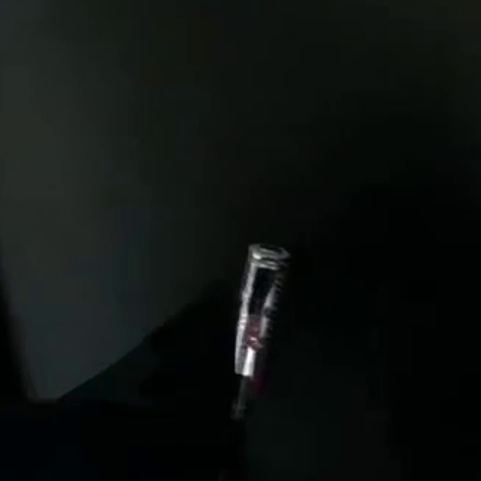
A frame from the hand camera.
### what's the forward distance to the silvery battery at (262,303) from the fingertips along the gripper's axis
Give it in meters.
0.007 m.

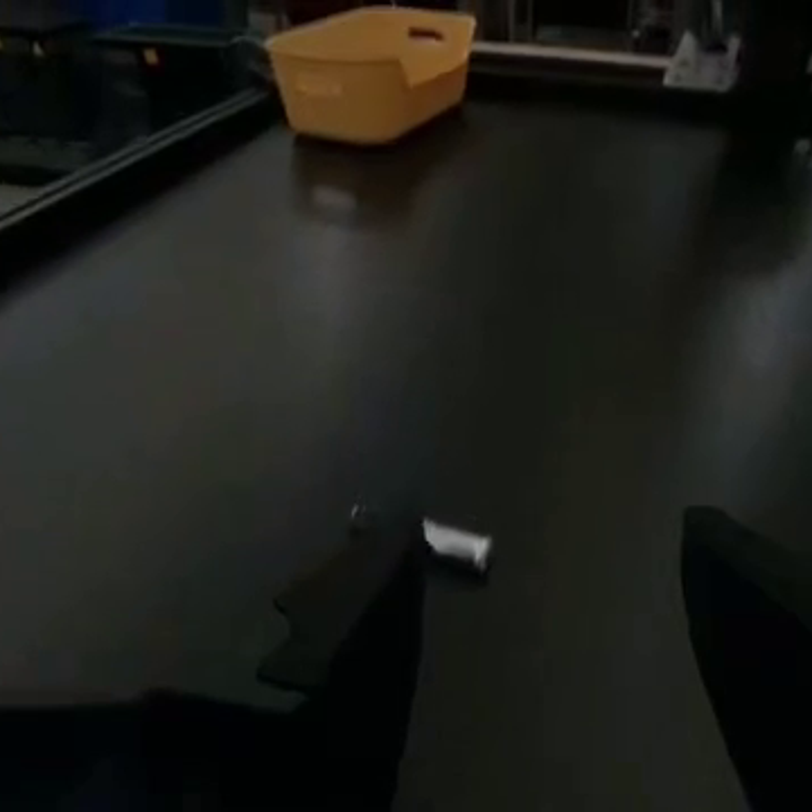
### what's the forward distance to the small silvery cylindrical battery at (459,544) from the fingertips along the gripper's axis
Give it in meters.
0.097 m.

